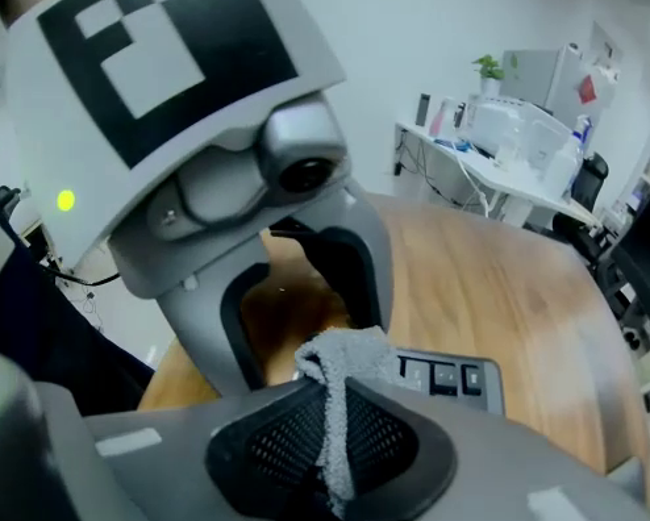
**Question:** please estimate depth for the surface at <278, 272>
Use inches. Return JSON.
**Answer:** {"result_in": 7.8}

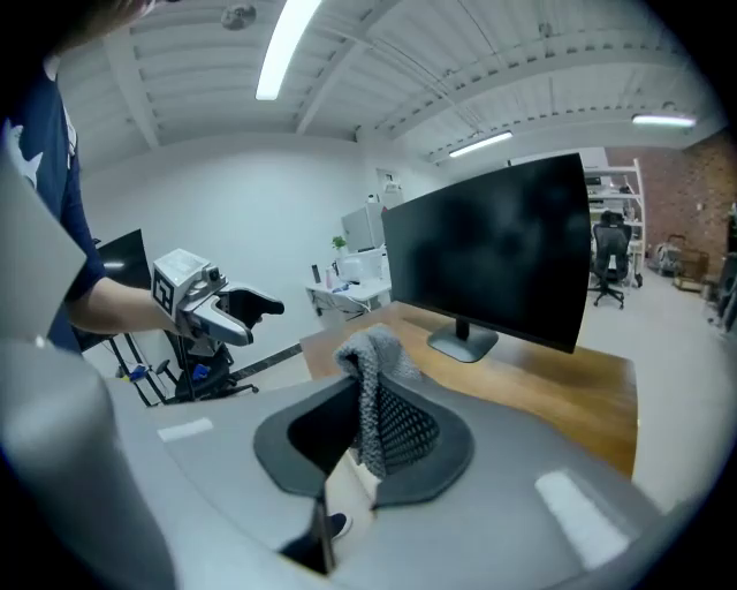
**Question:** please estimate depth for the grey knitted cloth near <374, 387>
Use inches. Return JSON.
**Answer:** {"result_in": 3.8}

